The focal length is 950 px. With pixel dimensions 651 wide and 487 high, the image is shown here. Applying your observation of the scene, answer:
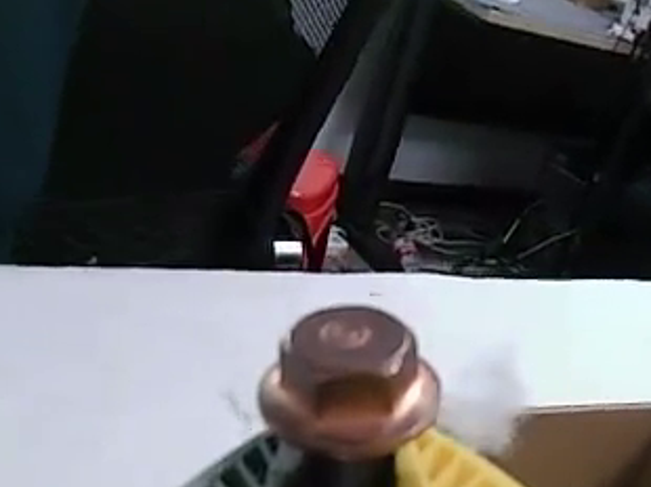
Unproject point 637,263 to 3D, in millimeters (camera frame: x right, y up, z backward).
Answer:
(636, -40, -1891)

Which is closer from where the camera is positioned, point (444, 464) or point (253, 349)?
point (444, 464)

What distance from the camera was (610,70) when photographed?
2.546 metres

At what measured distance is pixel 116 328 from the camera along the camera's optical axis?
1.516ft

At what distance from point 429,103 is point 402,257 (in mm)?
399

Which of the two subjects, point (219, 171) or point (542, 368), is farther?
point (219, 171)

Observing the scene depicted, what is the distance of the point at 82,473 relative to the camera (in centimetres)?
36.5

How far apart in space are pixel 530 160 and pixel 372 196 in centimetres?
55.2

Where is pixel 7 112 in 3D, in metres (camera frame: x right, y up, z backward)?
(-0.156, 0.064, -0.490)

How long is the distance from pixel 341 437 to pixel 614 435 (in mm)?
333

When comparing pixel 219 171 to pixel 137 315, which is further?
pixel 219 171

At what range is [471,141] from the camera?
2.625 metres

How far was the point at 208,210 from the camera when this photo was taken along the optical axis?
30.76 inches

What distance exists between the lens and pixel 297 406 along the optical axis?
11.5 cm

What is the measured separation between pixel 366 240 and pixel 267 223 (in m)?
1.600

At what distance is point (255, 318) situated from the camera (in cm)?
50.0

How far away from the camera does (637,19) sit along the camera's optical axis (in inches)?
87.70

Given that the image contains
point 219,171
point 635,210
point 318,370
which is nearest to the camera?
point 318,370

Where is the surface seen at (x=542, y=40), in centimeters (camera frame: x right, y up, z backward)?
(55.7, 51.9, -242.4)

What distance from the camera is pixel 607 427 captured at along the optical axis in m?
0.409

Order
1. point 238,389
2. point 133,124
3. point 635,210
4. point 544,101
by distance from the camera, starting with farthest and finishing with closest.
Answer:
1. point 544,101
2. point 635,210
3. point 133,124
4. point 238,389

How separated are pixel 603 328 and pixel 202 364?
0.280 meters

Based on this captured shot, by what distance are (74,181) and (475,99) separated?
6.155 ft
